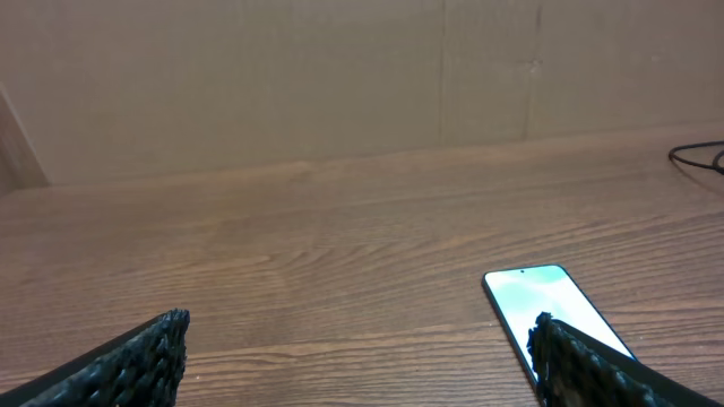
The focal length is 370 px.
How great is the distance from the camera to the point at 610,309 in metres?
0.30

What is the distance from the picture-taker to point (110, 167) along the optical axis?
1.938ft

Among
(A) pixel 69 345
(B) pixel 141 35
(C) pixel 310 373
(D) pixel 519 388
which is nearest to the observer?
(D) pixel 519 388

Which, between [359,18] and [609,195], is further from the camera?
[359,18]

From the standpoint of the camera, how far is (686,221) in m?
0.39

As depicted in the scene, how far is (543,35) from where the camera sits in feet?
1.76

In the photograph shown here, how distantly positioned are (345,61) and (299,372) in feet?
1.40

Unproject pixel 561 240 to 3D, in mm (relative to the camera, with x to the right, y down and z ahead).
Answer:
(208, 37, 382)

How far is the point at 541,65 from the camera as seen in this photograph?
1.826 feet

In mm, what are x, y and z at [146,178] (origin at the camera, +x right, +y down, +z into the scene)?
(-358, -44, 604)

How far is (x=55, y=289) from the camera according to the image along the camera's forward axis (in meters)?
0.38

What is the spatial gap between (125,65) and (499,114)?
0.57 metres

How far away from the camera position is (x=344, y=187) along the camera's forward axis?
0.52 meters

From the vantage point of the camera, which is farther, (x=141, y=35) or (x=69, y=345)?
(x=141, y=35)

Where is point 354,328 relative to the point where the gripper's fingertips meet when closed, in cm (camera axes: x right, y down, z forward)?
(-0.6, 7.0, 21.1)

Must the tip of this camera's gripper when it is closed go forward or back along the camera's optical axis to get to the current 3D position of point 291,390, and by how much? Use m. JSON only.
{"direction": "forward", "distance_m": 0.168}

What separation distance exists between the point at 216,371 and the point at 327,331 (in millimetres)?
89

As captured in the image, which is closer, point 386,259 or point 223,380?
point 223,380

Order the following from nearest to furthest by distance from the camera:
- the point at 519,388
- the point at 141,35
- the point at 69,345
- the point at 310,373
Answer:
the point at 519,388, the point at 310,373, the point at 69,345, the point at 141,35

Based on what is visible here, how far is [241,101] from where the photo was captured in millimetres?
553

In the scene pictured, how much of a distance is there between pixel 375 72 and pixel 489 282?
0.36 metres

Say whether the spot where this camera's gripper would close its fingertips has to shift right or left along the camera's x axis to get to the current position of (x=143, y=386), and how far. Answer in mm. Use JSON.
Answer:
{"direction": "left", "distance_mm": 46}

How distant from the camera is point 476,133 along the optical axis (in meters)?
0.60

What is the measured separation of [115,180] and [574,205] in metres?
0.68

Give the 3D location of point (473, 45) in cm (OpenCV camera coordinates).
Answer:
(16.3, -23.3, 53.8)

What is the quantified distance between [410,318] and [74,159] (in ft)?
1.95

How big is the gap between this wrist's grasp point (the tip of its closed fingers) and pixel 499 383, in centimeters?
20.7
